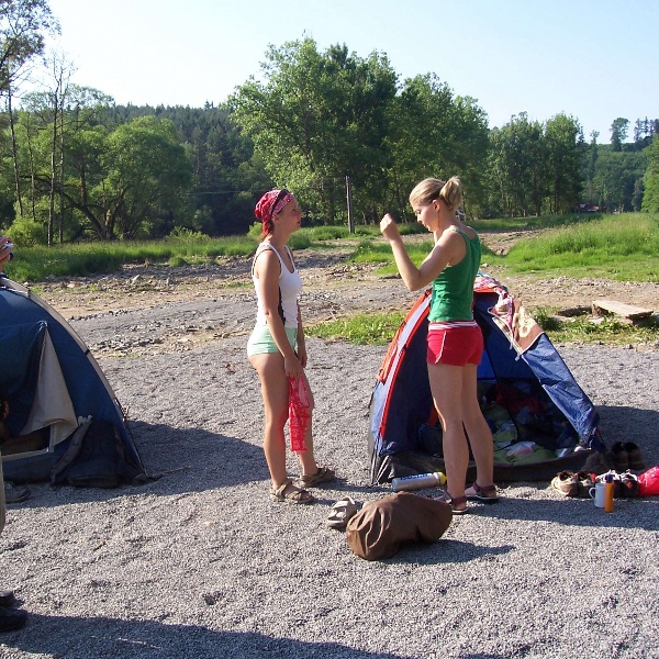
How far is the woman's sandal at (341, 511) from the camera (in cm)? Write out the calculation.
Edges: (351, 498), (329, 528)
Physical span ≈ 22.0 cm
Span in pixels = √((351 - 329)² + (528 - 498)²) = 37 px
Focal length ≈ 770 px
Depth = focal length × physical span / span in pixels = 770 × 22.0 / 37 = 457.8 cm
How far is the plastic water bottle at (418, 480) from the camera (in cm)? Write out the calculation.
Edges: (391, 486), (446, 478)
Physical span ≈ 37.8 cm
Span in pixels = √((446 - 391)² + (486 - 478)²) = 56 px
Depth = focal length × physical span / span in pixels = 770 × 37.8 / 56 = 519.7 cm
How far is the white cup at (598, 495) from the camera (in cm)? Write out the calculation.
Edges: (598, 483), (597, 507)
Physical span ≈ 14.8 cm
Span in pixels = √((598 - 597)² + (507 - 483)²) = 24 px
Depth = focal length × physical span / span in pixels = 770 × 14.8 / 24 = 474.8 cm
